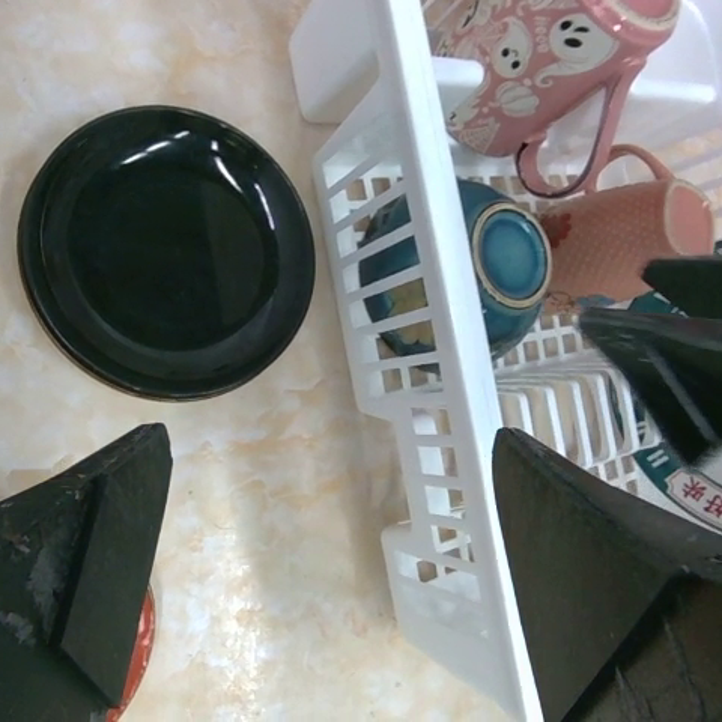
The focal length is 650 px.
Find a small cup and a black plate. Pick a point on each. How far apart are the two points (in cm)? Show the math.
Small cup: at (504, 232), depth ≈ 36.7 cm
Black plate: at (167, 254), depth ≈ 34.2 cm
Gap across the image ≈ 18.5 cm
Depth gap = 36.7 − 34.2 = 2.5 cm
Straight-line distance = √(gap across the image² + depth gap²) = √(18.5² + 2.5²) = 18.7 cm
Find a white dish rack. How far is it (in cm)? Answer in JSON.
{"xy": [712, 113], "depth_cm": 44.7}
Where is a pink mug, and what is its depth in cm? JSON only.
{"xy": [561, 51], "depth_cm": 32.7}
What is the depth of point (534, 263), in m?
0.376
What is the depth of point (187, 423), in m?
0.350
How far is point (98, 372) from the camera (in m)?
0.311
